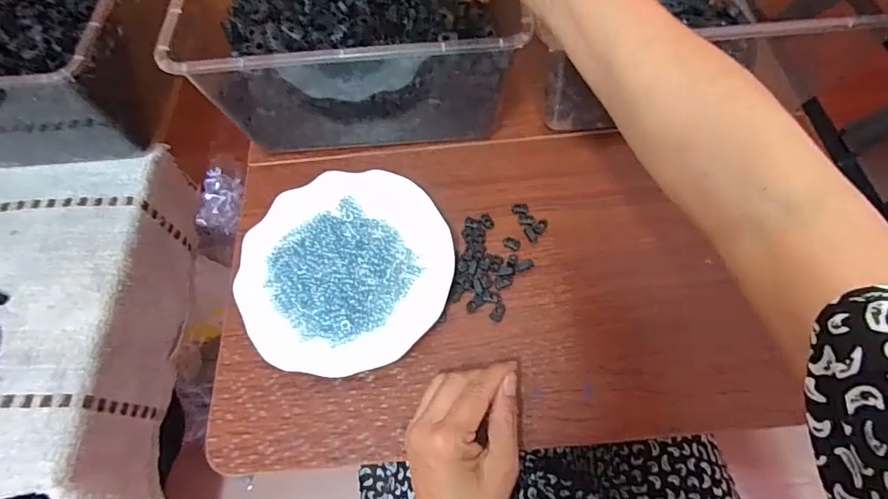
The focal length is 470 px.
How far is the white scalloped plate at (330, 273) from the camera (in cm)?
42.1
